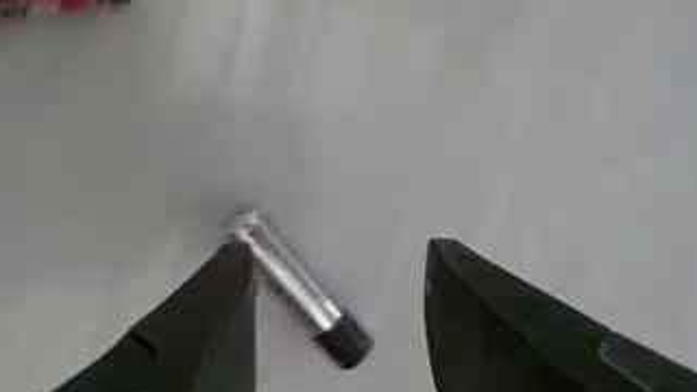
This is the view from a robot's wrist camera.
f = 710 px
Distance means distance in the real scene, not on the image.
* **distance between the spot at x=199, y=386 and the spot at x=652, y=238:** 0.16 m
* **distance between the spot at x=488, y=109 and the small silvery battery at x=297, y=290:** 0.06 m
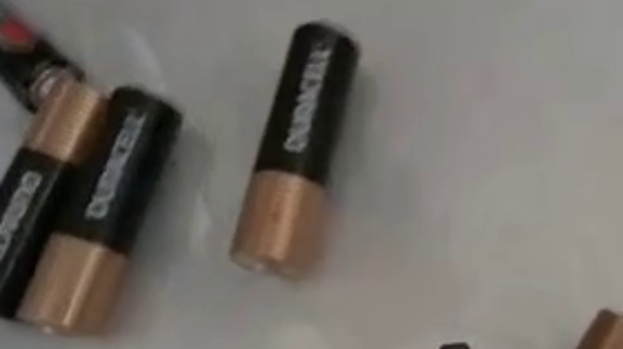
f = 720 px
* **distance between the spot at x=161, y=270 and the spot at x=107, y=43:** 0.06 m
* **distance between the spot at x=581, y=285 and the spot at x=83, y=92:** 0.10 m
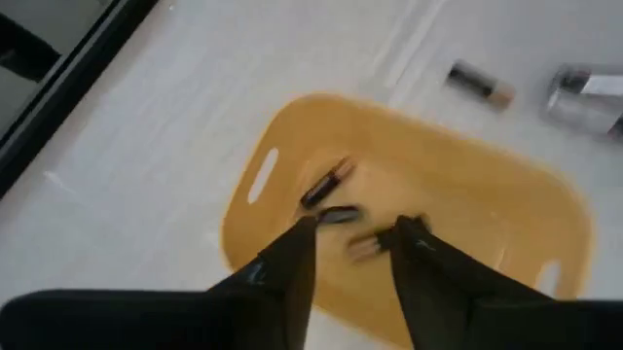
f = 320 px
* **distance between the spot at x=572, y=214 and the yellow bin at x=293, y=146:** 0.14 m
* **distance between the spot at x=218, y=57 and the spot at x=209, y=67:** 0.01 m
